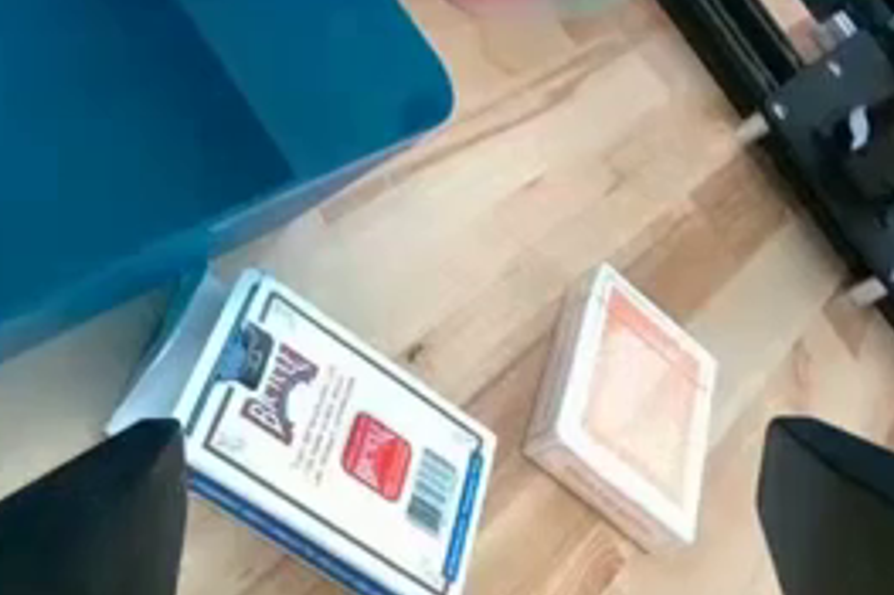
* **the blue card box seen at (331, 457) longest dimension:** 10.3 centimetres
* **closest to lens, the blue card box seen at (331, 457) or the red-backed card deck seen at (633, 406):** the blue card box
